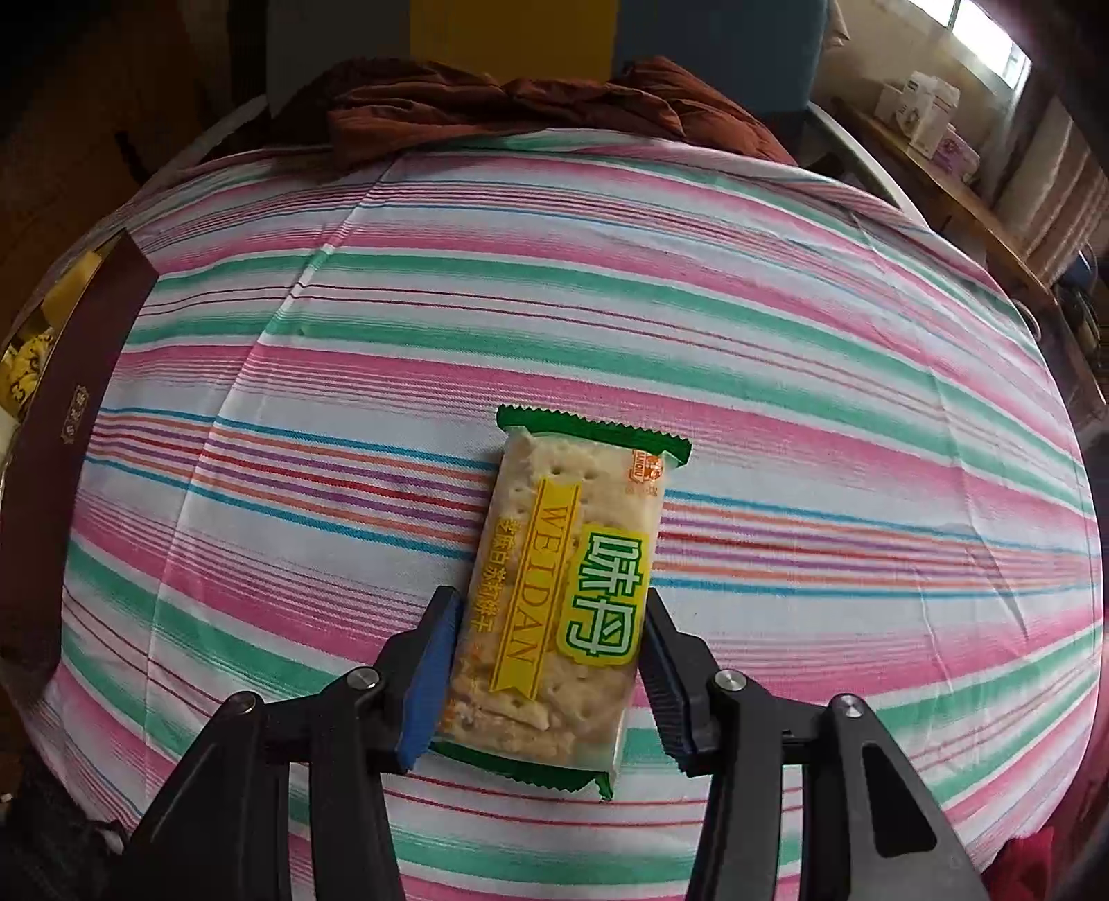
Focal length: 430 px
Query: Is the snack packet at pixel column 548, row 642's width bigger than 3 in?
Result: no
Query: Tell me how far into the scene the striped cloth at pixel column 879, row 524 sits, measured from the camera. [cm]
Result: Approximately 13.4 cm.
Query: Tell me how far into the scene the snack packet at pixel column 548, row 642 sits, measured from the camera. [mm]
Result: It's roughly 96 mm from the lens.
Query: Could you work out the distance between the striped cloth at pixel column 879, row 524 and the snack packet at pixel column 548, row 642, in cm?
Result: Around 14.3 cm.
